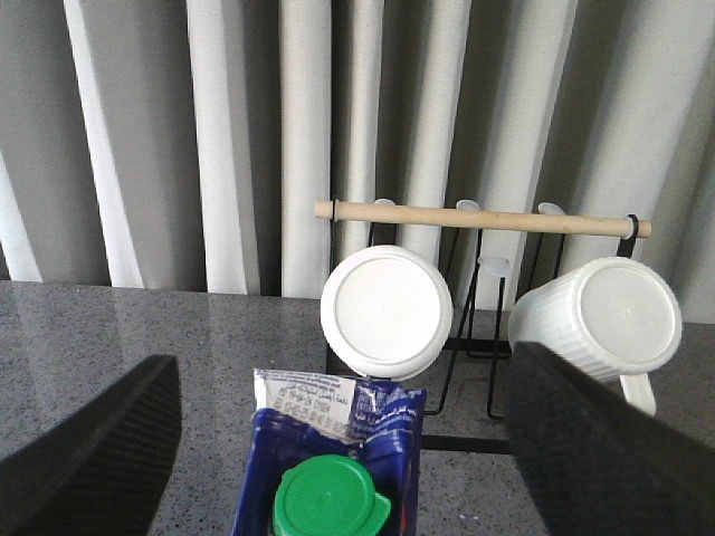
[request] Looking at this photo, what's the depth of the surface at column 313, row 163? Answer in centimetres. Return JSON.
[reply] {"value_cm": 53.5}
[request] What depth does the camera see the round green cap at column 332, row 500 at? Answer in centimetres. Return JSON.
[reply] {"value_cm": 17.2}
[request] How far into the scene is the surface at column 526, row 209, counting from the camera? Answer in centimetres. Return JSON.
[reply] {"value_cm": 54.9}
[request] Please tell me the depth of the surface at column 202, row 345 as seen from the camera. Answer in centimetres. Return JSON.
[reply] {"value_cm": 55.1}
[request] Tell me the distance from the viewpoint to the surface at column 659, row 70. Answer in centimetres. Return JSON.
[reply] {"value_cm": 47.3}
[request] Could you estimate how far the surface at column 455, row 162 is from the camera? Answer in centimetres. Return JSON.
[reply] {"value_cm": 55.5}
